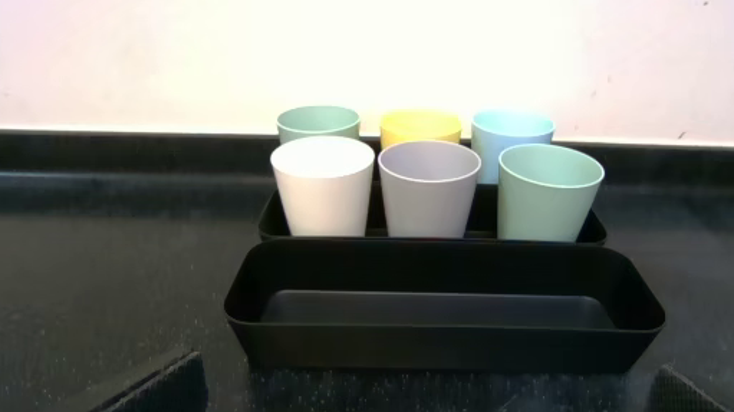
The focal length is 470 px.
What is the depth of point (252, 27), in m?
0.425
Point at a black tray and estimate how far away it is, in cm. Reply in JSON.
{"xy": [513, 306], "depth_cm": 33.2}
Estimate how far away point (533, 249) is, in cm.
32.1
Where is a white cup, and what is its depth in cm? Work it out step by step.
Location: (321, 164)
Endpoints: (277, 186), (369, 186)
Size in the image = 369 - 277 = 92 px
Actual size ≈ 6.5 cm
Distance = focal length · actual size / size in the image = 470 · 6.5 / 92 = 33.2 cm
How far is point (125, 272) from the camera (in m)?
0.362
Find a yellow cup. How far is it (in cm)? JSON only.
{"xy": [398, 131], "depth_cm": 38.2}
